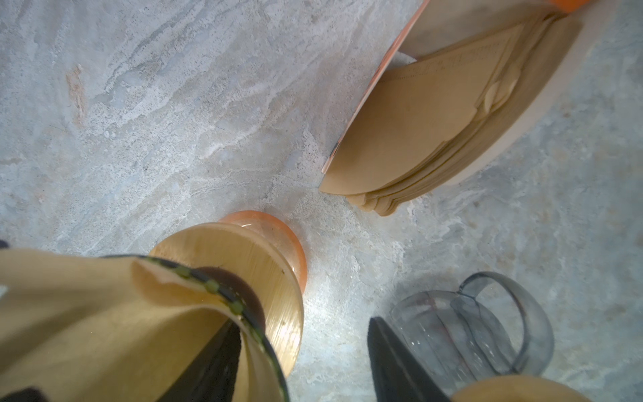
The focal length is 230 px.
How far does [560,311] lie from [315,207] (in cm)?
23.3

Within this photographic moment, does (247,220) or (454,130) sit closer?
(454,130)

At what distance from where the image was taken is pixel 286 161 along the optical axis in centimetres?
21.3

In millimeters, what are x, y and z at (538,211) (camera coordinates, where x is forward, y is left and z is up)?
(193, -201, -9)

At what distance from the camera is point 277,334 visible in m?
0.120

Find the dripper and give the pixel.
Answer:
[223, 295]

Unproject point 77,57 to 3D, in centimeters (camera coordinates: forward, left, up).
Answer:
(22.6, 22.8, 13.6)

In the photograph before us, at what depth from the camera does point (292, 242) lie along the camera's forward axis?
211mm

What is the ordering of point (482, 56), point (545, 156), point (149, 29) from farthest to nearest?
1. point (149, 29)
2. point (545, 156)
3. point (482, 56)

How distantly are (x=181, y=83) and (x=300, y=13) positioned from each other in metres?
0.126

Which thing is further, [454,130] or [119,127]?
[119,127]

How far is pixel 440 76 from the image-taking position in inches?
5.25

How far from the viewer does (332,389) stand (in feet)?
0.751

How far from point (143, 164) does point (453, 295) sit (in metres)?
0.309

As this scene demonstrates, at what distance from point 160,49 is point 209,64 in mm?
51

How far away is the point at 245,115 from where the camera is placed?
0.213m

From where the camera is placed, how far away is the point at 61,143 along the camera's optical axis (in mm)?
237

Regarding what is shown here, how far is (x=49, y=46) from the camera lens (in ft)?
0.749
